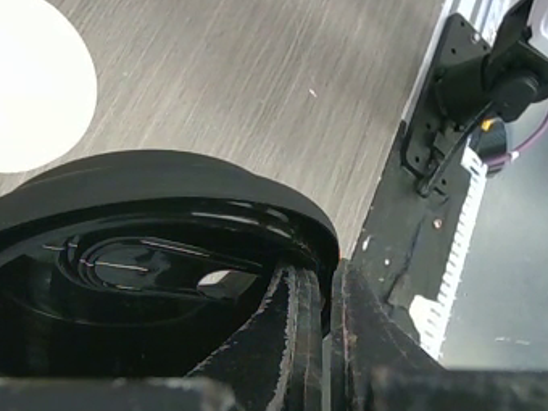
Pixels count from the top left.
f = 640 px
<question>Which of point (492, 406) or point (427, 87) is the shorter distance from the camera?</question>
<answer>point (492, 406)</answer>
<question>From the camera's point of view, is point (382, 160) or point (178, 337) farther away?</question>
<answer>point (382, 160)</answer>
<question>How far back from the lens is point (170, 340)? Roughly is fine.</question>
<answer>177 millimetres</answer>
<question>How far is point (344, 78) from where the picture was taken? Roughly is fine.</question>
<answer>566 millimetres</answer>
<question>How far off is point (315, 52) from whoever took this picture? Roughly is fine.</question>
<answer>552 millimetres</answer>
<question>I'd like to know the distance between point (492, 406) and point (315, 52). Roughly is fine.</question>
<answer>540 millimetres</answer>
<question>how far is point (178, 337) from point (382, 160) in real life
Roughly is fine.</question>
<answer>428 millimetres</answer>
